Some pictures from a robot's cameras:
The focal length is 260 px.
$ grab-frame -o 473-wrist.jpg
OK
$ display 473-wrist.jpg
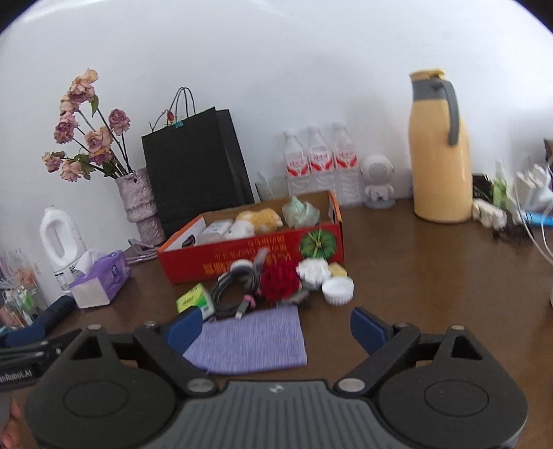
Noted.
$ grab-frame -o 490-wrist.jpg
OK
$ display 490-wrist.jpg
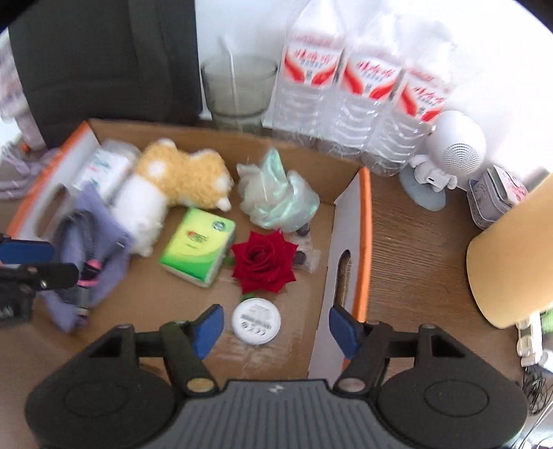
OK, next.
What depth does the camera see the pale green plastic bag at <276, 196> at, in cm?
22.1

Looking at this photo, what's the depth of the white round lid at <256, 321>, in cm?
21.1

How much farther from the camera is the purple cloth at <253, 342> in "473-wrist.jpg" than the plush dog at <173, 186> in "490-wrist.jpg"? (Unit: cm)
4.7

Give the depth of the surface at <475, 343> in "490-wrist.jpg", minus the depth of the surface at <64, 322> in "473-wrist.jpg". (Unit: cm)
-17.0

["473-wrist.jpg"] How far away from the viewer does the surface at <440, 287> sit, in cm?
28.2

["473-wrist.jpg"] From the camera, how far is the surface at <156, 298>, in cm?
42.7

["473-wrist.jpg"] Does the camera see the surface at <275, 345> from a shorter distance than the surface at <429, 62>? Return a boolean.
true

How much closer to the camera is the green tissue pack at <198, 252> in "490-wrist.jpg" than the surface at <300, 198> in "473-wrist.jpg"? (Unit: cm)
36.1

